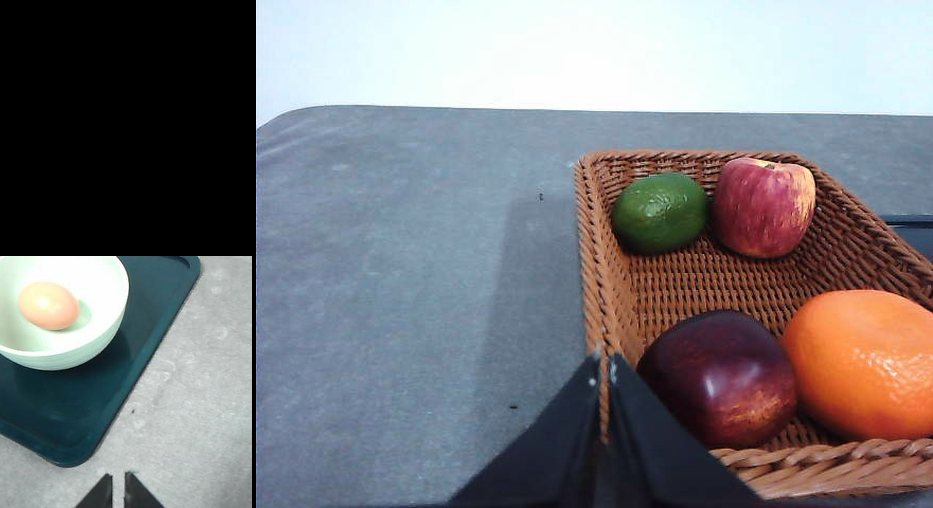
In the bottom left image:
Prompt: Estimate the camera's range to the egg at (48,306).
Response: 28.9cm.

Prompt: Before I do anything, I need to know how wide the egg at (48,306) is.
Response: 5.3cm.

